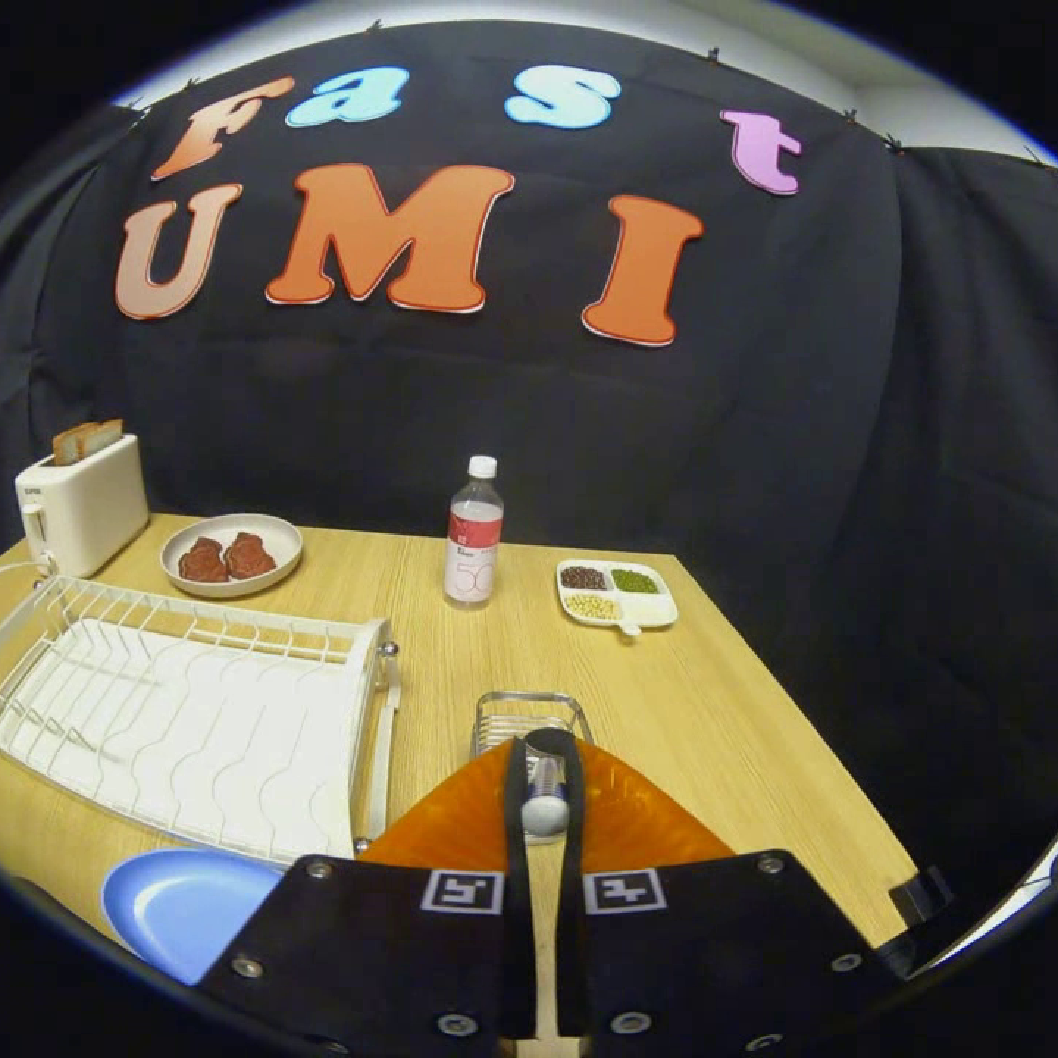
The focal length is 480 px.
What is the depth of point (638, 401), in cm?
70.8
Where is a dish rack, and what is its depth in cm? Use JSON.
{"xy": [171, 703], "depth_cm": 29.8}
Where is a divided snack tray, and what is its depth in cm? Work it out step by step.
Location: (648, 607)
Opposite edges: (559, 591), (674, 596)
Apparent span = √((674 − 559)² + (596 − 591)²) = 115 px
Actual span ≈ 15.0 cm
Distance = focal length × actual span ÷ apparent span = 480 × 15.0 ÷ 115 = 62.6 cm
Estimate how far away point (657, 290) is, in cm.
62.2
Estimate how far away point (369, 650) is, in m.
0.300
